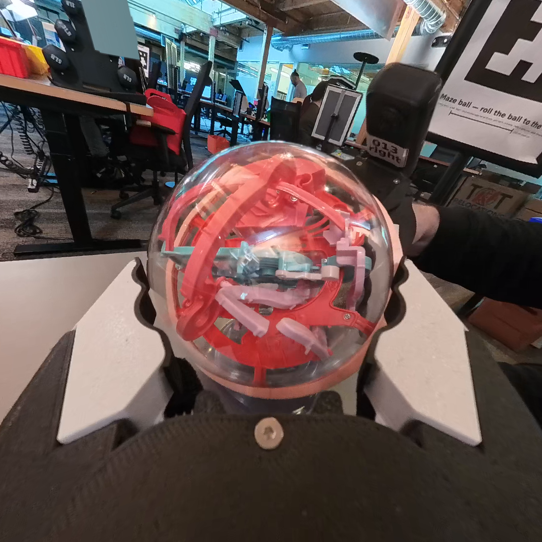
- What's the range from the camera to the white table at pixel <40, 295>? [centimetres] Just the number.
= 21.8
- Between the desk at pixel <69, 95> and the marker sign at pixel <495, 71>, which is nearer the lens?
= marker sign
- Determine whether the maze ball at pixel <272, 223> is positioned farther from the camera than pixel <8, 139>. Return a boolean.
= False
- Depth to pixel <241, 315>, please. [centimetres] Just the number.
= 10.3
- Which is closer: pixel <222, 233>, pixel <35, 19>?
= pixel <222, 233>
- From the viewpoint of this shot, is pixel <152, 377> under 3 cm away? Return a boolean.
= False
